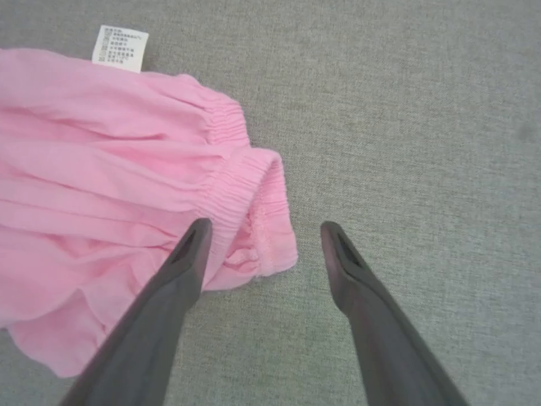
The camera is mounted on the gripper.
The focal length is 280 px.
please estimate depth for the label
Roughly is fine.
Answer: 0.14 m or so.
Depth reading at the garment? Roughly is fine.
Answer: 0.13 m or so.
